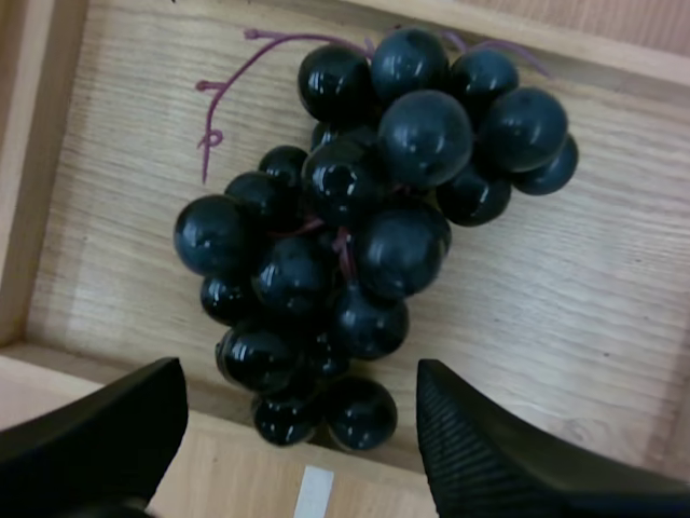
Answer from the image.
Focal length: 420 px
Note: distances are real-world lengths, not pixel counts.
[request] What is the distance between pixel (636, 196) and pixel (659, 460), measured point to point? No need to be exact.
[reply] around 10 cm
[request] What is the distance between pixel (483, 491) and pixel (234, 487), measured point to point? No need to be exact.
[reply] around 13 cm
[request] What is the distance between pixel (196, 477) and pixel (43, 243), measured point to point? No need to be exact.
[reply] around 11 cm
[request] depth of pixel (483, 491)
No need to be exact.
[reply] around 7 cm
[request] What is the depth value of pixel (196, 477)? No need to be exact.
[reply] around 17 cm
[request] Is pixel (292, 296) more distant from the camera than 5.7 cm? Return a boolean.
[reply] true
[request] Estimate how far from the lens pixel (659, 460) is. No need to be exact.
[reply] around 15 cm
